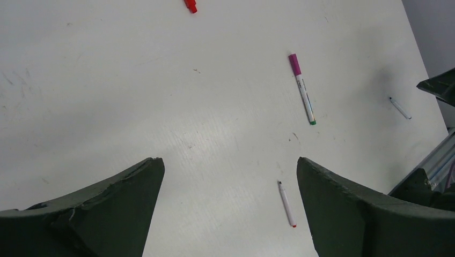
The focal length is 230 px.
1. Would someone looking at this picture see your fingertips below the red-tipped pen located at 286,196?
No.
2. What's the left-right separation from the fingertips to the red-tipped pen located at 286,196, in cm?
Just about 10.0 centimeters to the right.
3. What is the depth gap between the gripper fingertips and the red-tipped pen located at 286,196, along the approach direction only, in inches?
Around 3.6 inches forward.
